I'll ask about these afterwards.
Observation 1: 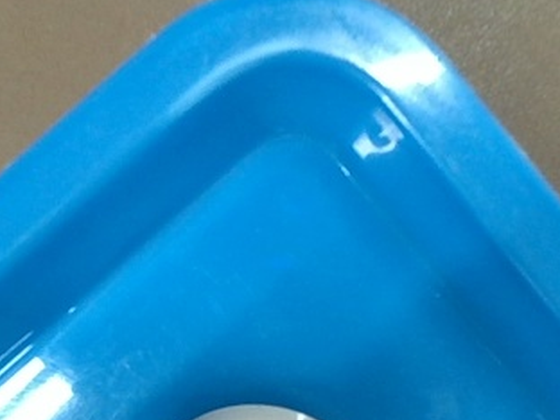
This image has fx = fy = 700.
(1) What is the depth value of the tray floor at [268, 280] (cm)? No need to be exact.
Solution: 16 cm.
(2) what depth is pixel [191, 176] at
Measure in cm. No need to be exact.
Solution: 15 cm.
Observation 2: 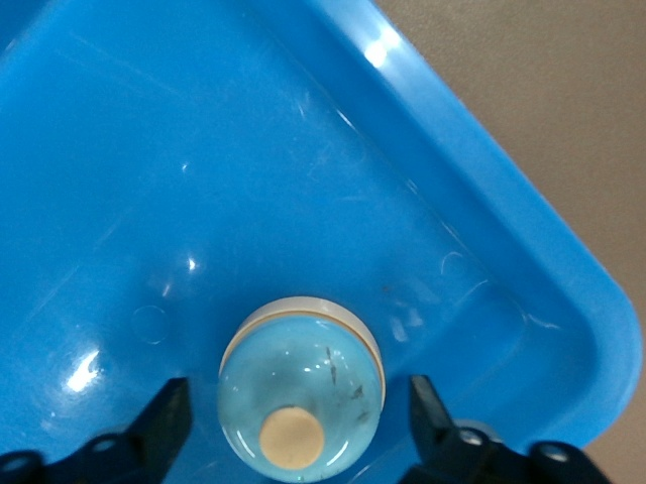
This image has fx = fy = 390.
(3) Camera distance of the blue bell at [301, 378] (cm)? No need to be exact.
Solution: 12 cm.
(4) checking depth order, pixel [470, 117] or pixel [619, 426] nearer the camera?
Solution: Pixel [470, 117].
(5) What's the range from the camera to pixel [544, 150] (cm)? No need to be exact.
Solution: 15 cm.
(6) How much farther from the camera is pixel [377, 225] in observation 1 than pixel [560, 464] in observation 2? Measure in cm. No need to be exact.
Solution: 7 cm.
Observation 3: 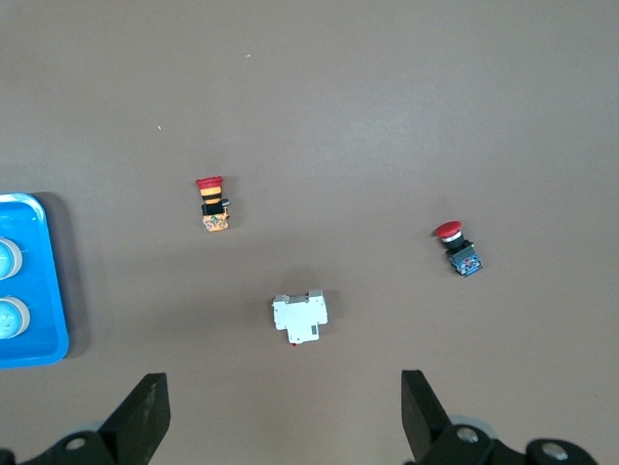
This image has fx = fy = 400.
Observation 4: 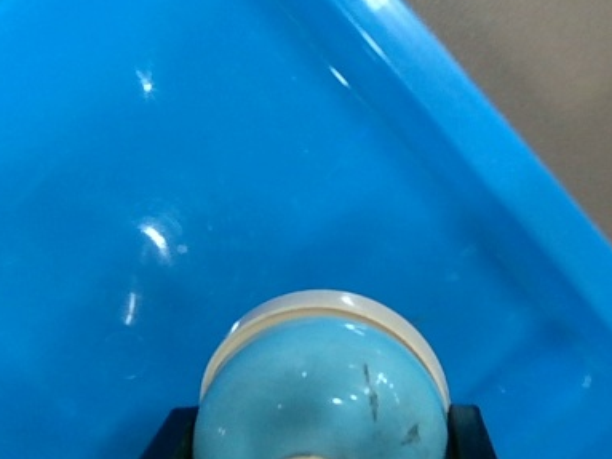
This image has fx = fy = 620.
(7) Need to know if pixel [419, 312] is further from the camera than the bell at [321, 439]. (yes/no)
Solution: Yes.
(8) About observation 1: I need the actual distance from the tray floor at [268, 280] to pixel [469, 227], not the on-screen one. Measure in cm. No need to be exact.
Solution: 5 cm.
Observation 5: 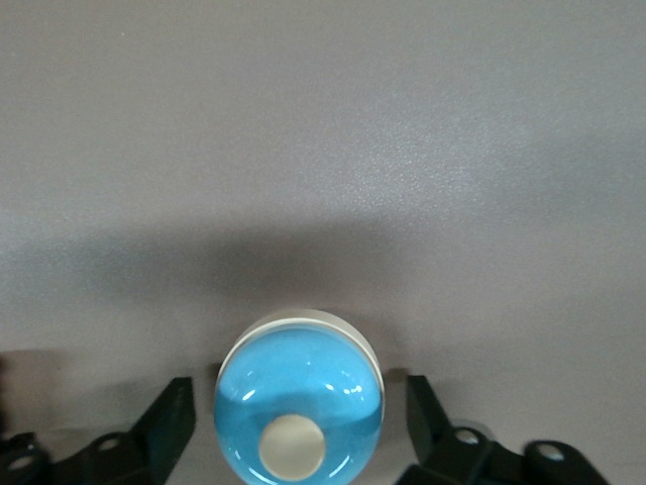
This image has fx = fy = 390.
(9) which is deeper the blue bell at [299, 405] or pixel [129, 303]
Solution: Pixel [129, 303].
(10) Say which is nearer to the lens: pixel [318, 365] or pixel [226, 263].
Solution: Pixel [318, 365].
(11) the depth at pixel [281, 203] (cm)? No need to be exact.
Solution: 15 cm.
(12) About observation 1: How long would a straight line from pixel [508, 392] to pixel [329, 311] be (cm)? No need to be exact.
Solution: 5 cm.
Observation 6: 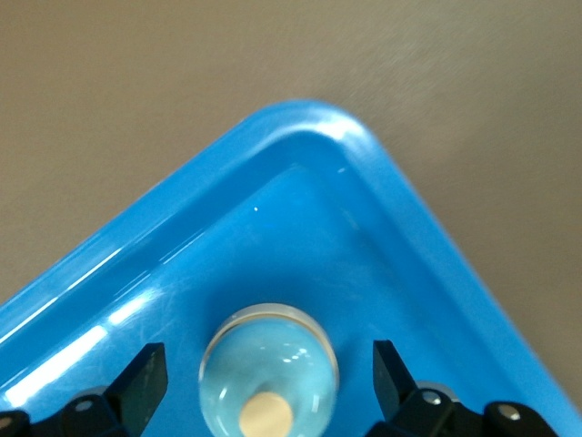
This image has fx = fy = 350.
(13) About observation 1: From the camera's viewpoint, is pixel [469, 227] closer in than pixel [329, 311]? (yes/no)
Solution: Yes.
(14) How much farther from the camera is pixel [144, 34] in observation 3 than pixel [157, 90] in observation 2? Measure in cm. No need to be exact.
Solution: 42 cm.
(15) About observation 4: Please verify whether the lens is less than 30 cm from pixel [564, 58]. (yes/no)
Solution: Yes.
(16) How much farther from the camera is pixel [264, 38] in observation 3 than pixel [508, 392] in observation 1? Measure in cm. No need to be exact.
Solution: 41 cm.
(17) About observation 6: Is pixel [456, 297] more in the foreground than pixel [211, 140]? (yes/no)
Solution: Yes.
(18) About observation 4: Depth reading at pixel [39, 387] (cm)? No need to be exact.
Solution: 22 cm.
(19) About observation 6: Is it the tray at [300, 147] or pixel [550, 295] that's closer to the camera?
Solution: The tray at [300, 147].
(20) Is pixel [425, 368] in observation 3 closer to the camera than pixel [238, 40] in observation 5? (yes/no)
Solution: No.
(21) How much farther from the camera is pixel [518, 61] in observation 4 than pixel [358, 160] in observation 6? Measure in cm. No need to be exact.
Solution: 4 cm.
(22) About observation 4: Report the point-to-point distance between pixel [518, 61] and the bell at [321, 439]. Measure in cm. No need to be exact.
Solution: 12 cm.
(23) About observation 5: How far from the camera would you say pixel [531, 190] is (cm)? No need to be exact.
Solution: 15 cm.
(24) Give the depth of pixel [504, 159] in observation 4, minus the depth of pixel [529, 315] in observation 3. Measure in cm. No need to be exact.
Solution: -45 cm.
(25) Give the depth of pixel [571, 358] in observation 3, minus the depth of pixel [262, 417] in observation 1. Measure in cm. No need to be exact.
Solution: 47 cm.
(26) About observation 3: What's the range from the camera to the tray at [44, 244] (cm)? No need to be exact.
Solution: 58 cm.
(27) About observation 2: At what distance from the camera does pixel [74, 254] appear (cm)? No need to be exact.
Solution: 16 cm.
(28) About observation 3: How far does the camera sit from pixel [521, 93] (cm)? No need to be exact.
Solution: 57 cm.
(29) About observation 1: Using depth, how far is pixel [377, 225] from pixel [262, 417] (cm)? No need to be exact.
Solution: 5 cm.
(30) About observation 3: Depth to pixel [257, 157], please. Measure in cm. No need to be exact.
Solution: 59 cm.
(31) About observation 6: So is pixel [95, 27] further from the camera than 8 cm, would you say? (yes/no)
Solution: Yes.
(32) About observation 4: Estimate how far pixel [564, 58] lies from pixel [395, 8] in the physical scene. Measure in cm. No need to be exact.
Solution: 6 cm.
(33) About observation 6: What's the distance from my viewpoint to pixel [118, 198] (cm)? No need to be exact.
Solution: 17 cm.
